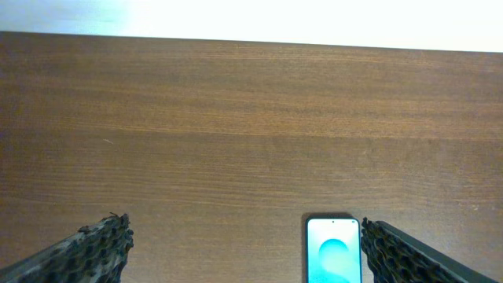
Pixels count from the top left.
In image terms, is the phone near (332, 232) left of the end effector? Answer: No.
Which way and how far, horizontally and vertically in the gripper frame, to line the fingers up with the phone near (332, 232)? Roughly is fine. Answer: The gripper should go 0.11 metres right and 0.20 metres down.
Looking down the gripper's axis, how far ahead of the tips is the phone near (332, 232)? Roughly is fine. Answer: Looks like 0.19 metres.
